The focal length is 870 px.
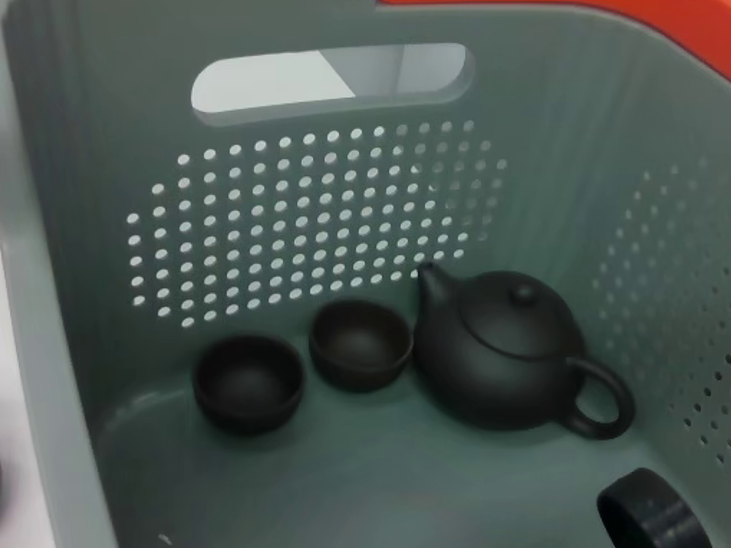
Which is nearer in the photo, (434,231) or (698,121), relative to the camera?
(698,121)

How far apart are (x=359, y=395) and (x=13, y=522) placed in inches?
5.95

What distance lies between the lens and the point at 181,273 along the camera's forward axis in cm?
35.9

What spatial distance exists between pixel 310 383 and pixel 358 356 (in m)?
0.025

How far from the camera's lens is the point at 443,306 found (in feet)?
1.302

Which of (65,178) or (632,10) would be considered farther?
(632,10)

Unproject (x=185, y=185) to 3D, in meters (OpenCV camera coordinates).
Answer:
(-0.068, -0.033, 0.335)

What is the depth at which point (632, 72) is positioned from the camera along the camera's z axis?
361 millimetres

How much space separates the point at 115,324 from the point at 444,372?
0.141m

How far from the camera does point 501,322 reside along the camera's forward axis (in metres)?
0.385

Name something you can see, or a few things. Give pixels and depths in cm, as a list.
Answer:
- dark teapot [506,355]: 37.9 cm

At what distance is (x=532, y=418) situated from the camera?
1.271 ft

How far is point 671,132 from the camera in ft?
1.165

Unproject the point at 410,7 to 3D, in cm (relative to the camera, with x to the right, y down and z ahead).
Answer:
(1.6, -9.8, 32.3)

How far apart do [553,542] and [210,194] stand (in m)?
0.200

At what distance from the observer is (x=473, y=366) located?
0.381 metres

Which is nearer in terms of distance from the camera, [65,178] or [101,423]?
[65,178]

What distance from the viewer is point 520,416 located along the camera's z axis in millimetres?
385
